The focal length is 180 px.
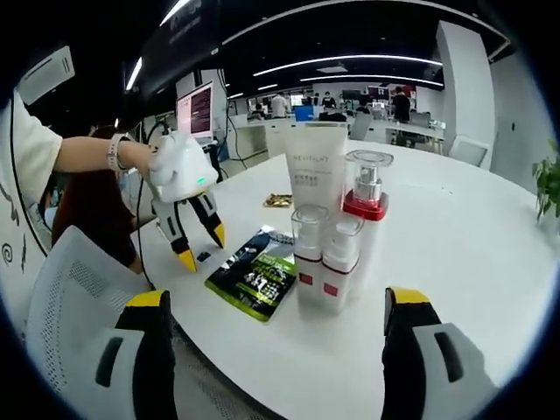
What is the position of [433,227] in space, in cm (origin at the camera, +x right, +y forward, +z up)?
(30.7, 26.7, -3.2)

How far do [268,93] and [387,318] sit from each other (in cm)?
583.6

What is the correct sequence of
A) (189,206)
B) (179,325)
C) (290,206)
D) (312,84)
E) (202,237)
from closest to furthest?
(179,325), (202,237), (290,206), (189,206), (312,84)

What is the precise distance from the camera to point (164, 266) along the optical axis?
11.10 inches

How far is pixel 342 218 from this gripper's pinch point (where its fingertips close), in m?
0.066

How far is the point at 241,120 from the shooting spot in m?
3.257

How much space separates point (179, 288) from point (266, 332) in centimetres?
15.2

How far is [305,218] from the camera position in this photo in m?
0.150

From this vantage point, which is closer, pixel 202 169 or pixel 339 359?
pixel 339 359

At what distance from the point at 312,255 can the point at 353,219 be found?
0.048 metres

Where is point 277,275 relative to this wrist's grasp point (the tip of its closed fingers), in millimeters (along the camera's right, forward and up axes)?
(-11, 115, -33)

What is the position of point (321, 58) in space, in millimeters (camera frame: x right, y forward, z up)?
(1093, 3317, 3770)

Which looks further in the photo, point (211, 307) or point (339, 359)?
point (211, 307)

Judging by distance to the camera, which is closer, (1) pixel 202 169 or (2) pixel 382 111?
(1) pixel 202 169

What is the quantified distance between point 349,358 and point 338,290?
0.260 ft

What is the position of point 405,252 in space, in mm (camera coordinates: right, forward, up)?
(203, 236, -66)

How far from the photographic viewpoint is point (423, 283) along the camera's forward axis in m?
0.180

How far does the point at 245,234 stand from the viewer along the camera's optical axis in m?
0.342

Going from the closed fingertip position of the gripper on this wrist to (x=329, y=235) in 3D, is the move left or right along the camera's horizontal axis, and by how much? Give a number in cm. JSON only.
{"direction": "right", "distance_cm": 3.0}

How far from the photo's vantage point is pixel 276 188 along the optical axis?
1.660 feet

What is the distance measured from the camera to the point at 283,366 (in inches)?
5.35

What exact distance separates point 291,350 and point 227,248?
0.206 m

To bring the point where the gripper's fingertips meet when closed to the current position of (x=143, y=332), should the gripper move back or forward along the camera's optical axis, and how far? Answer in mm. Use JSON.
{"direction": "back", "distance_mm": 72}

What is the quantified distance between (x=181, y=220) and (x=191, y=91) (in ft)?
1.911

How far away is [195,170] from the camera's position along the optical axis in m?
0.180

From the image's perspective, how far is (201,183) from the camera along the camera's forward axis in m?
0.187

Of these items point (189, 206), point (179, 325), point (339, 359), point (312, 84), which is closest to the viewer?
point (339, 359)
